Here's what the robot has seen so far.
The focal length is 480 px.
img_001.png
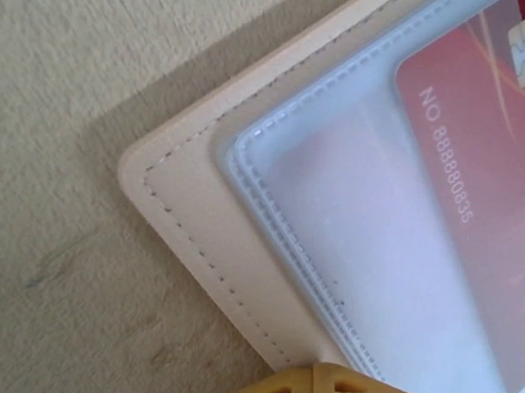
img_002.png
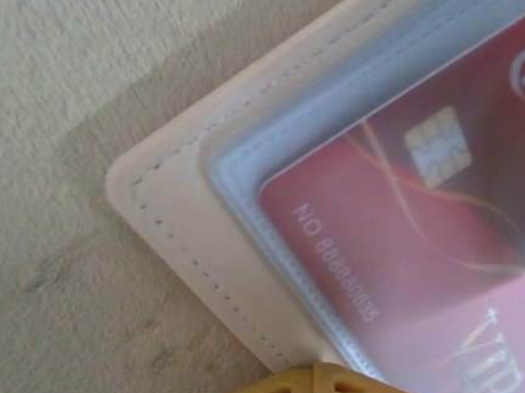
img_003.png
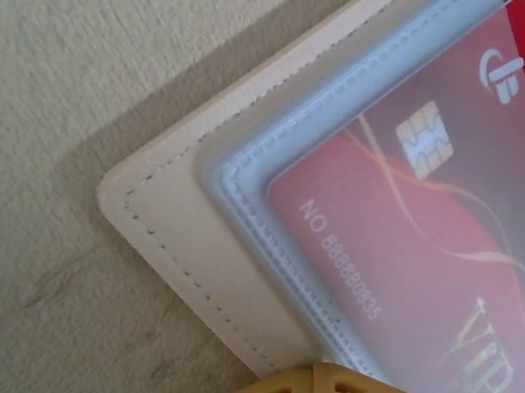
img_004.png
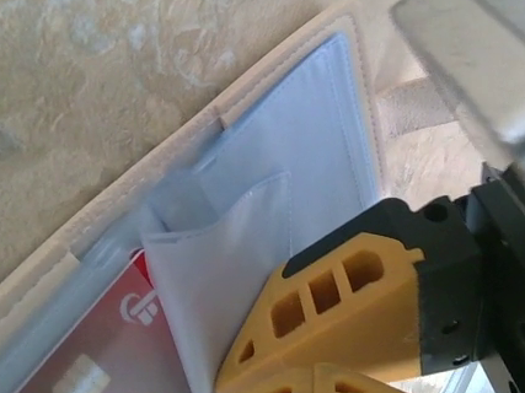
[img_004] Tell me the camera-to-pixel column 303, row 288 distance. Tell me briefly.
12 cm, roughly.
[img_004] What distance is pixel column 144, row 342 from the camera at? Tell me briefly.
Somewhere near 11 cm.
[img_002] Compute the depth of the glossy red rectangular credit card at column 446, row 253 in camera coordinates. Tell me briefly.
Depth: 8 cm.
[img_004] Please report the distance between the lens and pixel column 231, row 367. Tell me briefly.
Maybe 12 cm.
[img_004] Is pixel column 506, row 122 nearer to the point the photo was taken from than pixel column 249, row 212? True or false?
true
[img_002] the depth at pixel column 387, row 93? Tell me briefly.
Maybe 7 cm.
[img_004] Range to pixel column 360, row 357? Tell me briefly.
Looks like 12 cm.
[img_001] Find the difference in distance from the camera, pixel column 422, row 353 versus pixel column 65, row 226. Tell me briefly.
Roughly 2 cm farther from the camera.
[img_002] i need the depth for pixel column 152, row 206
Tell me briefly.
That's 7 cm.
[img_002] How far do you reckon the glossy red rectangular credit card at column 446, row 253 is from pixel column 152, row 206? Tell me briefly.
Roughly 5 cm in a straight line.
